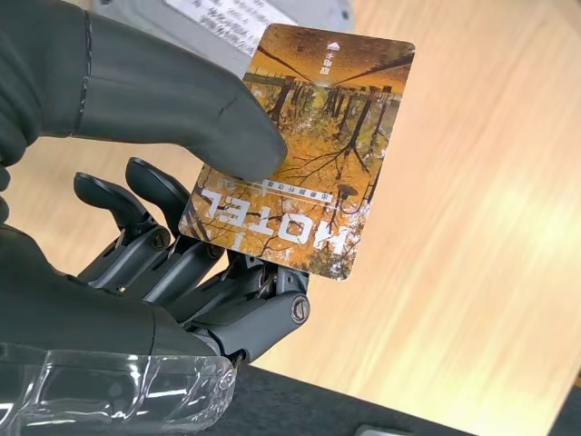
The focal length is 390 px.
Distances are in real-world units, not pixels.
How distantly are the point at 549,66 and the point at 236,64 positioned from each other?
0.286 m

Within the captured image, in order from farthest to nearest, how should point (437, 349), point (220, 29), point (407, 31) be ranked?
point (437, 349)
point (407, 31)
point (220, 29)

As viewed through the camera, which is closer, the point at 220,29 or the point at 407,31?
the point at 220,29

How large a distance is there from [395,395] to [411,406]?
0.084 feet

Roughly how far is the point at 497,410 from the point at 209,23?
43.9 cm

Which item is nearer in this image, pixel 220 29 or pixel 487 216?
pixel 220 29

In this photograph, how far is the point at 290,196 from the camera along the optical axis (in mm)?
128

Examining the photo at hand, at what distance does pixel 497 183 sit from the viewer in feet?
1.123

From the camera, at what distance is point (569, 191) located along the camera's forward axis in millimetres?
382

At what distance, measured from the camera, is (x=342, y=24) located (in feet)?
0.759

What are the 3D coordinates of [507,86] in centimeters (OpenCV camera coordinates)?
(17.7, -10.8, 32.6)

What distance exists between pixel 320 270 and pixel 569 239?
1.254 feet

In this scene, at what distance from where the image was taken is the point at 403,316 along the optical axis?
1.074 feet

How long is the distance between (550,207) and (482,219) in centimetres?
8.6

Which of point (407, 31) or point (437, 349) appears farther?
point (437, 349)

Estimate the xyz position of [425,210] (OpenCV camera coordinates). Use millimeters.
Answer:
(107, -6, 316)

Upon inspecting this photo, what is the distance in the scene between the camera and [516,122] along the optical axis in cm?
33.8

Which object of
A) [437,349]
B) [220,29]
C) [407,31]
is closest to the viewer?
[220,29]

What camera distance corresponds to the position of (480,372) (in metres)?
0.380

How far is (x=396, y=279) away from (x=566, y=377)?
0.282m

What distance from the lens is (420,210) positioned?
31.4 cm

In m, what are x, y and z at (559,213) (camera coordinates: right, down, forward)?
(0.258, -0.004, 0.382)

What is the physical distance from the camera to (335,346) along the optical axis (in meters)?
0.305
